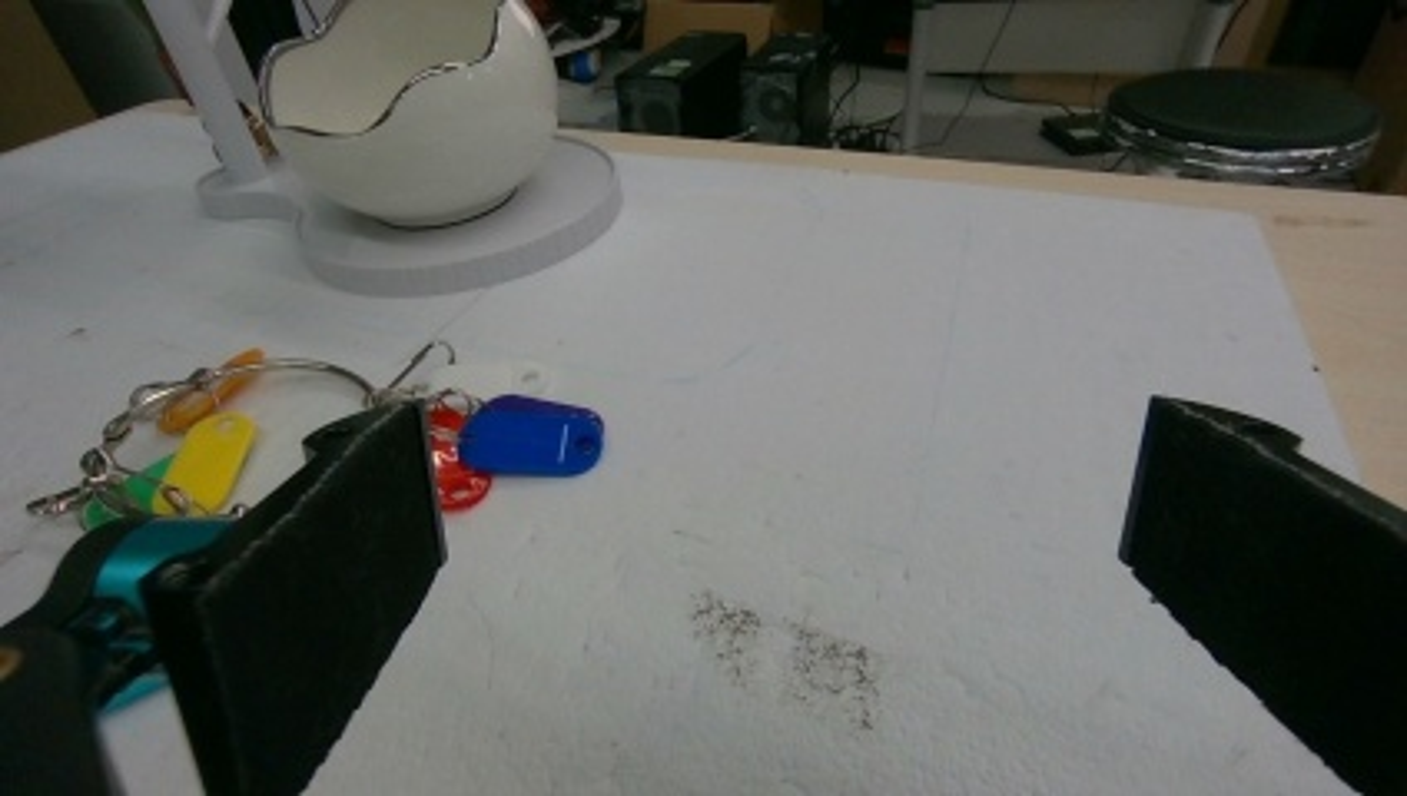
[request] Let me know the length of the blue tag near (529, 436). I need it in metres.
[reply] around 0.045 metres
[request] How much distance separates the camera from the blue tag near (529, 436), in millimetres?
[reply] Somewhere near 233 millimetres.
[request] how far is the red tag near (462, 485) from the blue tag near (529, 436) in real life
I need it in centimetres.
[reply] roughly 2.6 centimetres
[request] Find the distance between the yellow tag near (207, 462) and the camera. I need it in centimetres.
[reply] About 23.7 centimetres.
